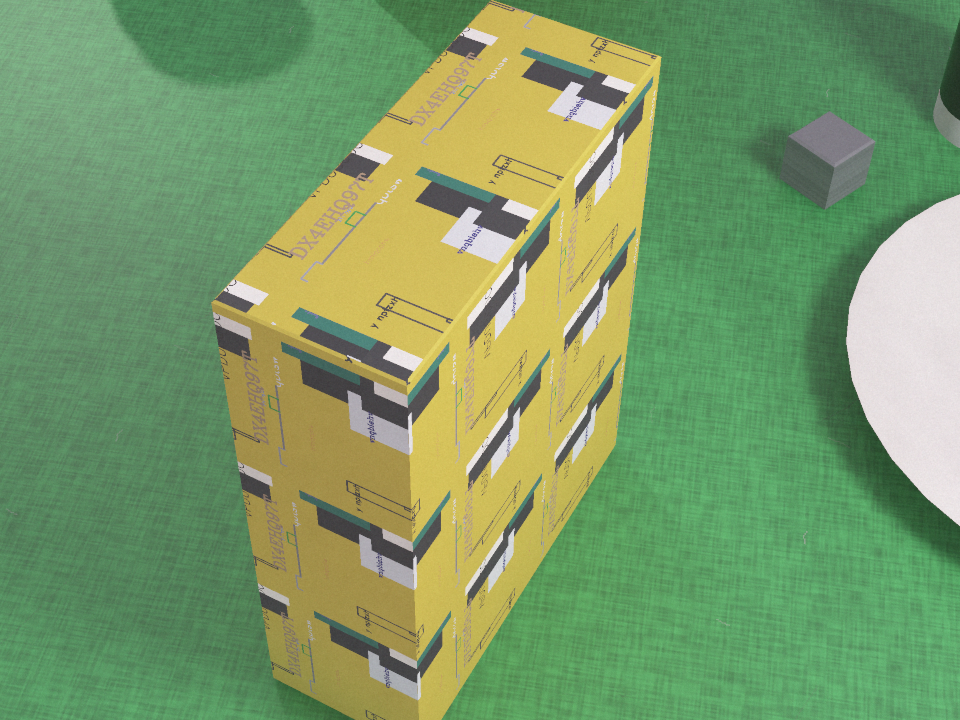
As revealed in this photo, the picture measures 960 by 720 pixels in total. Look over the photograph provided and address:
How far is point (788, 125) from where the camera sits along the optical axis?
31.44 inches

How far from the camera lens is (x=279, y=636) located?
1.831 feet

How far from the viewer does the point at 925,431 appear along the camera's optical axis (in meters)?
0.649

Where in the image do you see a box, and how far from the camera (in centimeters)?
(438, 360), 43.1 centimeters

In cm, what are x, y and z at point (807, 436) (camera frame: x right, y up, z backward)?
(13.7, -3.2, -66.4)

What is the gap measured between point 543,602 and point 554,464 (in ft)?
0.198

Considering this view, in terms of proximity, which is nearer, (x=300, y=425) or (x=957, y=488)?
(x=300, y=425)

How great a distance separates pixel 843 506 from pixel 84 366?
12.79 inches

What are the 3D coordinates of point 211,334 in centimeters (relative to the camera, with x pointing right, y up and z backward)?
(-11.8, 1.1, -69.9)

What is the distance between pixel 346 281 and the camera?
0.441 m

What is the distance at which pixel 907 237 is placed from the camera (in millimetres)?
716

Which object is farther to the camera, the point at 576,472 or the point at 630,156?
the point at 576,472

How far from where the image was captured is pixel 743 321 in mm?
708

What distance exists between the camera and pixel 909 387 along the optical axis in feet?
2.186

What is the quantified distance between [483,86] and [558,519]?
0.193m

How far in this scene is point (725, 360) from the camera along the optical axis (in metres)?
0.692

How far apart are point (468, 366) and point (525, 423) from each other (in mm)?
78

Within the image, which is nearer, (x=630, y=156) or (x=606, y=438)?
(x=630, y=156)
